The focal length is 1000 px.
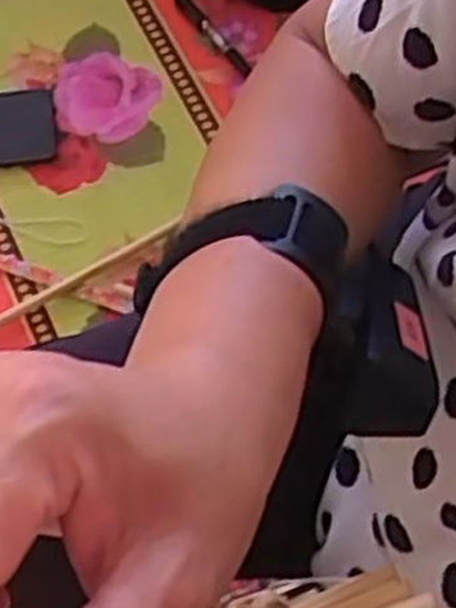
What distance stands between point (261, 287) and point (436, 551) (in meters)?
0.16

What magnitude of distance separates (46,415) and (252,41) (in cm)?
80.8

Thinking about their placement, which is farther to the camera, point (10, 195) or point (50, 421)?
point (10, 195)

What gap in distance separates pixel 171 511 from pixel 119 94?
2.517ft

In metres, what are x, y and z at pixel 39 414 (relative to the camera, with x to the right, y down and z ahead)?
(-0.041, 0.024, 0.218)

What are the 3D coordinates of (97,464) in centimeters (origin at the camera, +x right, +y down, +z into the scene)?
(-2.9, 3.5, 22.1)

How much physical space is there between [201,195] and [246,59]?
0.63 meters

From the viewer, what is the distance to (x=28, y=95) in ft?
3.06

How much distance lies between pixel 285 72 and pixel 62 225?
526mm

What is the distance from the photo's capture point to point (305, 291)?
330mm

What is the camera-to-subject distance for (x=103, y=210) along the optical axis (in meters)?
0.91

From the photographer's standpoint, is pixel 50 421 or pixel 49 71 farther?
pixel 49 71

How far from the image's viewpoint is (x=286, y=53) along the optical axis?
41.5cm

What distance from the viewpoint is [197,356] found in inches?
11.10

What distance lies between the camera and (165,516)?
231 mm

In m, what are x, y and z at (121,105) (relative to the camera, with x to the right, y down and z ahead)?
(-0.103, -0.192, 0.948)

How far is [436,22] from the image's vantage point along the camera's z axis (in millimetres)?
350

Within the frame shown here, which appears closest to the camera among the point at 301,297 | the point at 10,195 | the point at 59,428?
the point at 59,428

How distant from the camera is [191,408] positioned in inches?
9.87

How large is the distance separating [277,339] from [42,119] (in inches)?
26.98

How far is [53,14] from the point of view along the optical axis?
37.86 inches

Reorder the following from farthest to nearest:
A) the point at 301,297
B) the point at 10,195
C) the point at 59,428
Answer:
the point at 10,195, the point at 301,297, the point at 59,428
